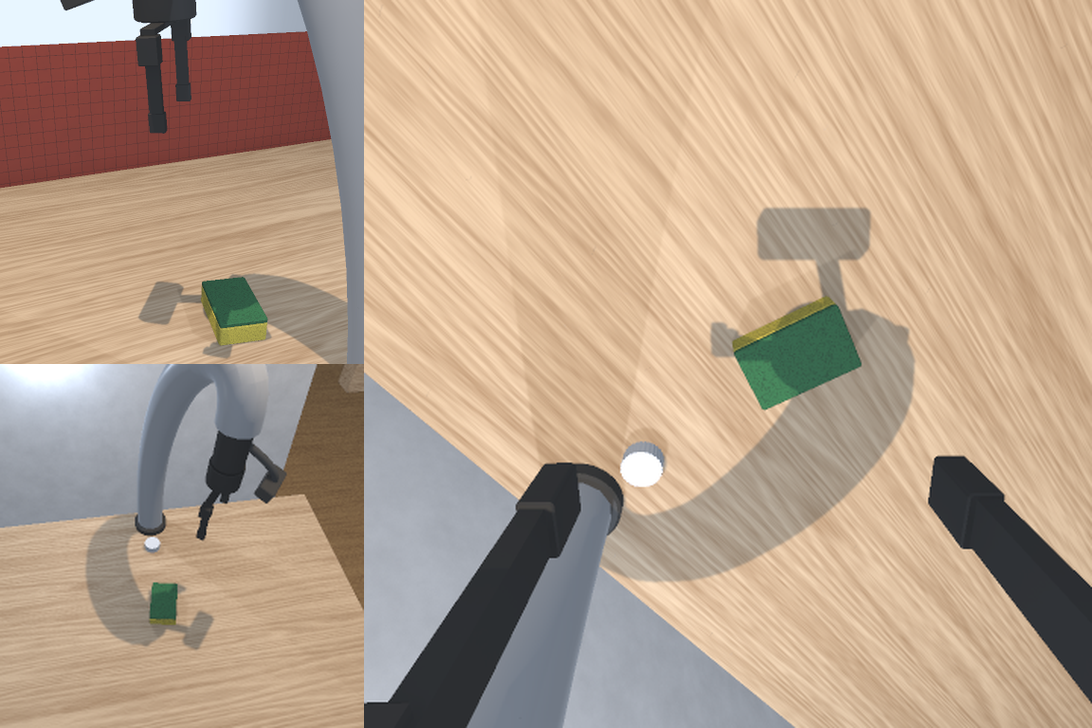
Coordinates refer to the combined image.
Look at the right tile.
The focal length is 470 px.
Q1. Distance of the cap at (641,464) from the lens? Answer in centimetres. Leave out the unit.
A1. 46.1

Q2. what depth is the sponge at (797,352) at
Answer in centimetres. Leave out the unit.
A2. 40.9

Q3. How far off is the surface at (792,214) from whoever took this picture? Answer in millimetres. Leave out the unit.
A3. 399

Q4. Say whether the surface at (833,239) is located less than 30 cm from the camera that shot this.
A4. No

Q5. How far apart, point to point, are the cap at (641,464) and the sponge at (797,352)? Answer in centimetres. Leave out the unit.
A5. 18.9

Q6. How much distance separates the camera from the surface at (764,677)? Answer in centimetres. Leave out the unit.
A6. 61.6

